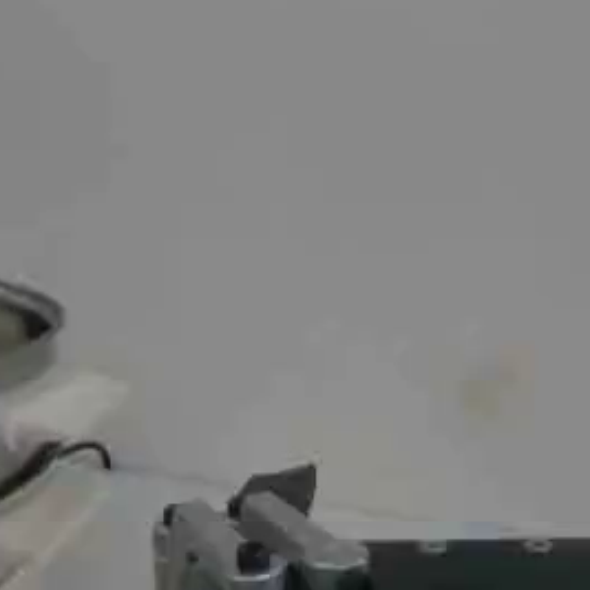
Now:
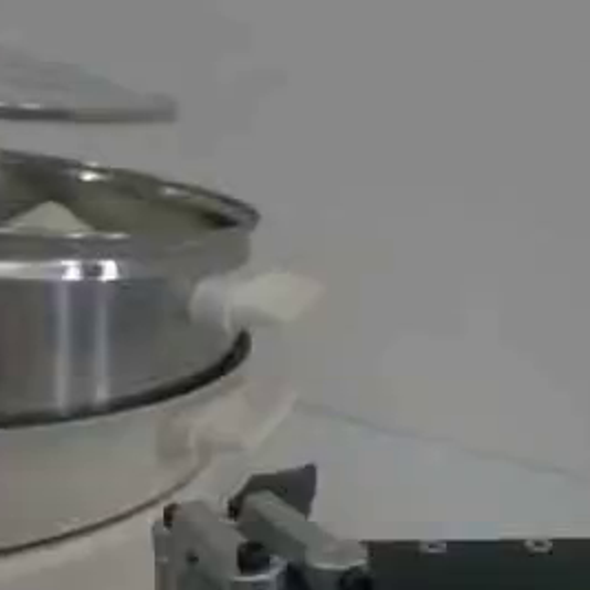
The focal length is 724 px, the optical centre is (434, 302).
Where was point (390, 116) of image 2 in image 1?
[226, 186]
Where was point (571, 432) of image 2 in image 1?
[422, 475]
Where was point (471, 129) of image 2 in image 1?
[305, 196]
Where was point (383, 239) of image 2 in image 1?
[229, 305]
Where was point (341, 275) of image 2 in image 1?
[191, 341]
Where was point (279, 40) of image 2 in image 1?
[112, 117]
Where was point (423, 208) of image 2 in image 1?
[265, 273]
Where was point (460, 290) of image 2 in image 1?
[307, 349]
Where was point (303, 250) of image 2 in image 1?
[152, 320]
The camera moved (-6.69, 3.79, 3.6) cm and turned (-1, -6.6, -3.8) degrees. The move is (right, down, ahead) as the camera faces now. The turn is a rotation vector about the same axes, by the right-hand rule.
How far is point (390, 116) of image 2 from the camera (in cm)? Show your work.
Same point in image 1: (226, 186)
Lens distortion: small
With the camera's turn undone = (226, 186) rotated by (1, 6.6, 3.8) degrees = (322, 166)
Shift in x = 322 - 390 = -68 px
Pixels from centre = 322 - 434 = -112 px
Depth = (focal length * move right - pixels from centre * move ahead) / shift = (724 * (-6.69) - (-112) * 3.6) / (-68) = (-4843.56 - (-403.2)) / (-68) = -4440.36 / (-68) = 65.3 cm
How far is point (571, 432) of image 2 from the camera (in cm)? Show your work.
Same point in image 1: (422, 475)
Lens distortion: small
With the camera's turn undone = (422, 475) rotated by (1, 6.6, 3.8) degrees = (494, 464)
Shift in x = 494 - 571 = -77 px
Pixels from centre = 494 - 434 = 60 px
Depth = (focal length * move right - pixels from centre * move ahead) / shift = (724 * (-6.69) - 60 * 3.6) / (-77) = (-4843.56 - 216) / (-77) = -5059.56 / (-77) = 65.7 cm
